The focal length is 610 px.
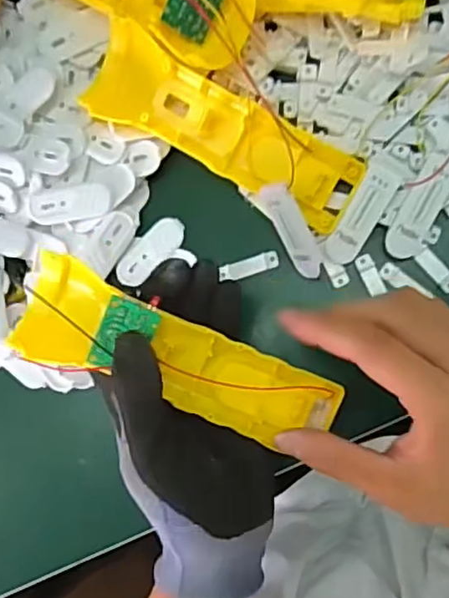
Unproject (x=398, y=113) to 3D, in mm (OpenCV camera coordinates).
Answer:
(97, -101, 356)

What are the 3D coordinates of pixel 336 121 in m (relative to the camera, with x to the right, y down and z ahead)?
(0.064, -0.098, 0.362)

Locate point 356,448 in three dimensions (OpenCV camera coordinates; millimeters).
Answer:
(61, 69, 273)

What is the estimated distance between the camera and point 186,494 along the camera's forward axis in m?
0.268

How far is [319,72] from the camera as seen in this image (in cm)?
36.5

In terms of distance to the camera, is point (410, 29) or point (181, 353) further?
point (410, 29)

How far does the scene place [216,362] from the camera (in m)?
0.306

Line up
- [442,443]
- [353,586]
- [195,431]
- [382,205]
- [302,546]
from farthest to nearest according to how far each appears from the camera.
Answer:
[302,546]
[353,586]
[382,205]
[195,431]
[442,443]

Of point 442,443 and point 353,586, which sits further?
point 353,586

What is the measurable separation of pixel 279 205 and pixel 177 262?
68 mm

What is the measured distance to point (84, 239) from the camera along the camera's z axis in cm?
37.4

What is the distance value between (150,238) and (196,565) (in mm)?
193

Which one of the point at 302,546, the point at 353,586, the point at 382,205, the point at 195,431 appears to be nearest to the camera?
the point at 195,431

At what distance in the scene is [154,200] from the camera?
1.252 feet

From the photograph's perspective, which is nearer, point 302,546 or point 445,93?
point 445,93

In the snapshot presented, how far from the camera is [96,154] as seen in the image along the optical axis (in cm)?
37.3

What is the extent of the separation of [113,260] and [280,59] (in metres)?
0.148

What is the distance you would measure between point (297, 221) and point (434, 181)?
3.07 inches

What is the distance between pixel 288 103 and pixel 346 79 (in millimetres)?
34

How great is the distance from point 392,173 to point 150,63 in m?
0.152

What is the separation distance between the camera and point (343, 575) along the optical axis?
415 millimetres

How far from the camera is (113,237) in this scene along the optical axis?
1.225 ft

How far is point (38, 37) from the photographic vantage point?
1.267 feet
